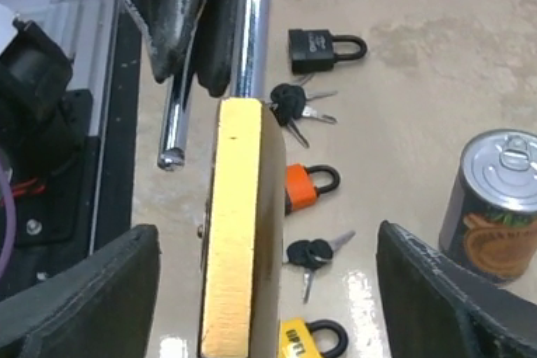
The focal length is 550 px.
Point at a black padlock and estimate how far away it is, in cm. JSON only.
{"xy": [310, 47], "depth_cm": 60.9}
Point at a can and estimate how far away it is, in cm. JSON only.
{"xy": [513, 177], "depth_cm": 37.8}
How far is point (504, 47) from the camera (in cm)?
62.2
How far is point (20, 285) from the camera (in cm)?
47.3
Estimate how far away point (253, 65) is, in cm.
11.7
